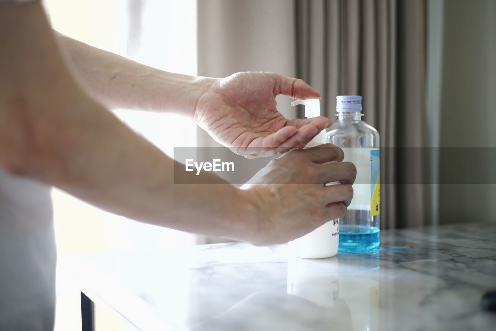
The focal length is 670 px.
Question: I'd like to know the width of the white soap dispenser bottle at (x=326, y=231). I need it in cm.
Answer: About 7 cm across.

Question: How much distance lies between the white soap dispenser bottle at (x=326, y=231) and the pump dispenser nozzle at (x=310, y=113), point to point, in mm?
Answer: Close to 152 mm.

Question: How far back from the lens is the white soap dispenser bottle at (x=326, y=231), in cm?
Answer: 85 cm from the camera.

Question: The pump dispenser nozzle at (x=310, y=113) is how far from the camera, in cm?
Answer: 86 cm, roughly.

